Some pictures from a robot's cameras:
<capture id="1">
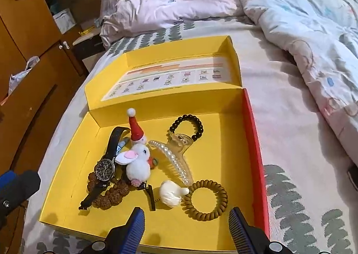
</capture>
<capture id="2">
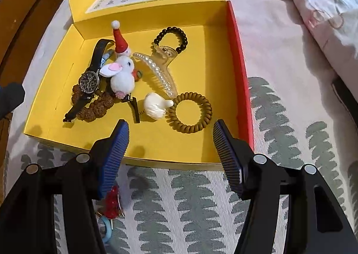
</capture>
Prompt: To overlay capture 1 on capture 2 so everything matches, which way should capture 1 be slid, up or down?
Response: up

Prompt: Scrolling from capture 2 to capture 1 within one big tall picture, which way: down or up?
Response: up

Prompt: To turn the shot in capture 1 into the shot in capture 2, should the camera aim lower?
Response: yes

